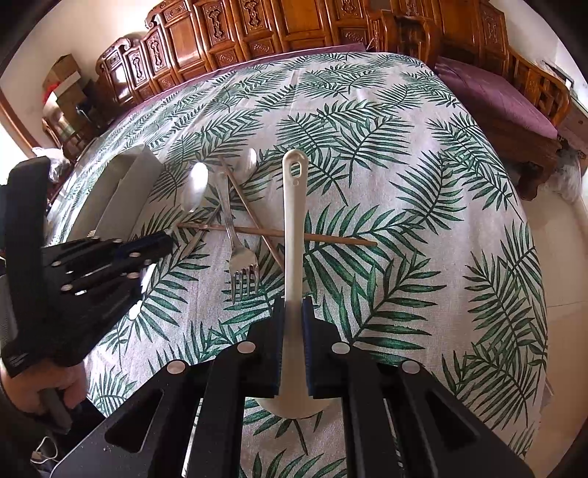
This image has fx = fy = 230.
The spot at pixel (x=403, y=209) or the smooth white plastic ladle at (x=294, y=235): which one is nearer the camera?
The smooth white plastic ladle at (x=294, y=235)
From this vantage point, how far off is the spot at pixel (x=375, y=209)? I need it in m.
Approx. 0.193 metres
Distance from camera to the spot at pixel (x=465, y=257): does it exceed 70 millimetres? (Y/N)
Y
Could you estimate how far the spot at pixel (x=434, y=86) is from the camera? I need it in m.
Approx. 0.286 metres
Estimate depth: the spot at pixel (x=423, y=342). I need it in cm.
Approx. 13.5 centimetres
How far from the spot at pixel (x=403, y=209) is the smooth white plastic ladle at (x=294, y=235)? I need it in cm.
Approx. 11.6 centimetres
